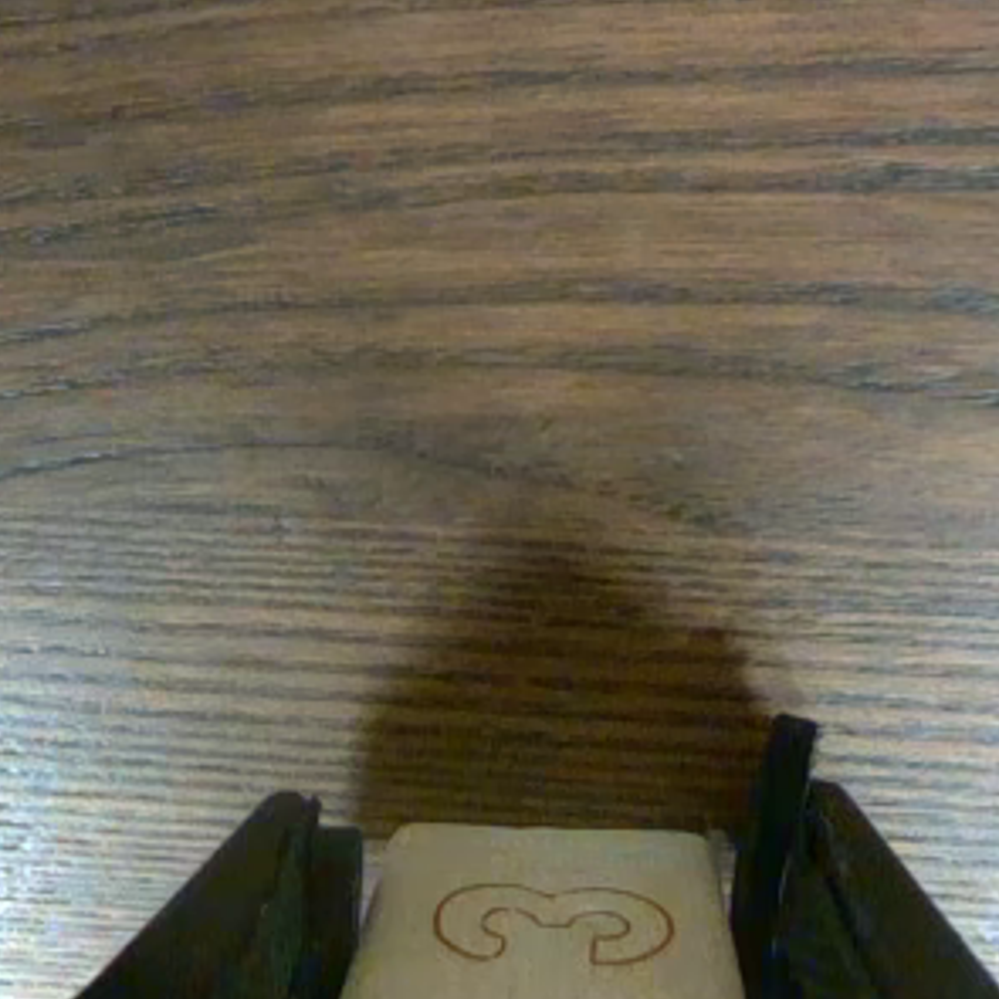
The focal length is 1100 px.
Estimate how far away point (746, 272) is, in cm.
8.9
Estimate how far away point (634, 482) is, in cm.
9.4
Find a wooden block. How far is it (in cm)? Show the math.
Pixel: (546, 960)
Edge pixels: (364, 946), (729, 946)
Apparent size = 729 - 364 = 365 px
Real size: about 2.8 cm
Distance from the camera = focal length * real size / apparent size = 1100 * 2.8 / 365 = 8.4 cm
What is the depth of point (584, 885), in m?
0.09
